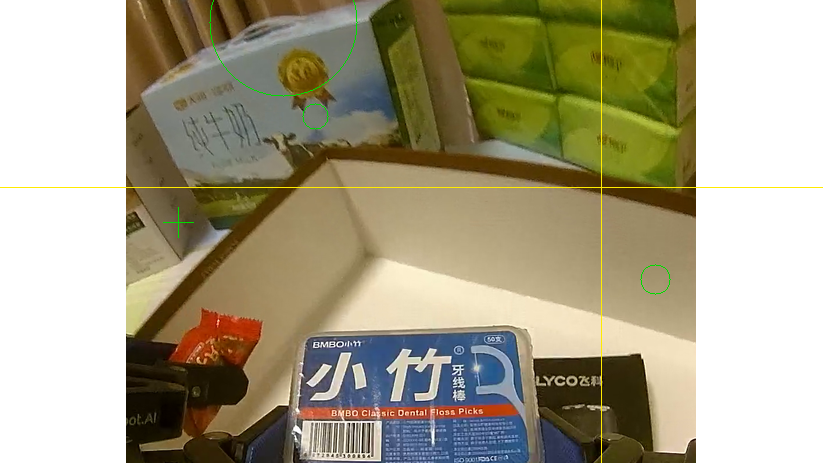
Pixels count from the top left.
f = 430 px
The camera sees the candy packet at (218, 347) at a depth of 19 cm.
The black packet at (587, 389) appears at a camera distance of 20 cm.
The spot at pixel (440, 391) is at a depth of 12 cm.
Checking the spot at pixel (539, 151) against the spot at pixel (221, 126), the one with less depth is the spot at pixel (221, 126).
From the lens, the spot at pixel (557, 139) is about 44 cm away.
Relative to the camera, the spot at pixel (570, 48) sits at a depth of 36 cm.
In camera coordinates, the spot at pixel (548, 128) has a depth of 44 cm.
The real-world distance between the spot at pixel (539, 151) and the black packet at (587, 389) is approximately 32 cm.
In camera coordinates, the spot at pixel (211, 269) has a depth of 26 cm.
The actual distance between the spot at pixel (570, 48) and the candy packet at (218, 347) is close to 37 cm.
